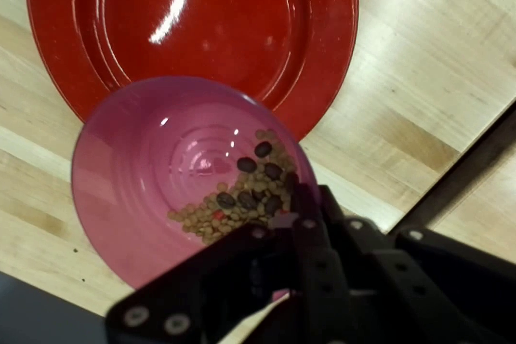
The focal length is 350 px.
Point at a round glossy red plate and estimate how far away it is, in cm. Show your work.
Position in the image: (230, 26)
Edge pixels: (46, 68), (347, 68)
Size in pixels = 347 - 46 = 301 px
True size ≈ 25.7 cm
Distance = focal length · true size / size in pixels = 350 · 25.7 / 301 = 29.9 cm
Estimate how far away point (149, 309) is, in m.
0.085
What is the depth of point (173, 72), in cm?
31.9
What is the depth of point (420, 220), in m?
0.385
